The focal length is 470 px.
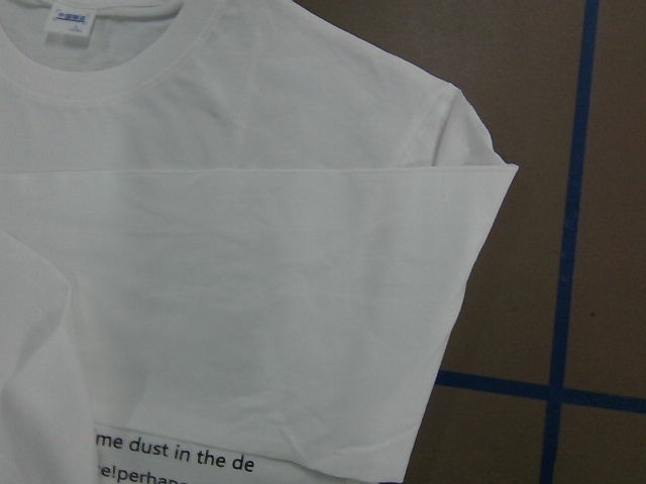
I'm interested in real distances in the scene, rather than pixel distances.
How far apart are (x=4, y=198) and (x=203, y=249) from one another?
0.138m

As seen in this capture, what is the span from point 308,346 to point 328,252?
63 mm

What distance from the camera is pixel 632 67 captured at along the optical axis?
33.7cm

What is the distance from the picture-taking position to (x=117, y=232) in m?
0.312

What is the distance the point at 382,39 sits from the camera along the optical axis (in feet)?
1.094

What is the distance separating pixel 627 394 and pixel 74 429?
1.194 ft

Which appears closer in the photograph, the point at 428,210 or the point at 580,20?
the point at 428,210

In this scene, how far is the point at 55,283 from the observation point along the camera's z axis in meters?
0.306

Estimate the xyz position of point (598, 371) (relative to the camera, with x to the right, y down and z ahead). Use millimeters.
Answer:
(185, 89, 315)

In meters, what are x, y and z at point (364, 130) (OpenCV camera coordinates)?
(0.028, -0.077, 0.325)

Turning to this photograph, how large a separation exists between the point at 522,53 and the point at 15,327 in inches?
15.51

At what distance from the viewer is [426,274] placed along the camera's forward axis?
306mm

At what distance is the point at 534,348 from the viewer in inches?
12.40

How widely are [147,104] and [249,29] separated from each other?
0.291 feet

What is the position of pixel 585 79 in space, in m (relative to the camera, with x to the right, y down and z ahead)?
(0.188, -0.116, 0.335)

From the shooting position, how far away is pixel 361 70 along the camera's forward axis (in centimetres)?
32.9

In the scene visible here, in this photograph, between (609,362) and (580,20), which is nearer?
(609,362)

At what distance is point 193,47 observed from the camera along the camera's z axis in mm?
327

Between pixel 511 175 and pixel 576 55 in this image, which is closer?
pixel 511 175

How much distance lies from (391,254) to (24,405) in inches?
10.02

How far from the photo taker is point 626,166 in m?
0.330
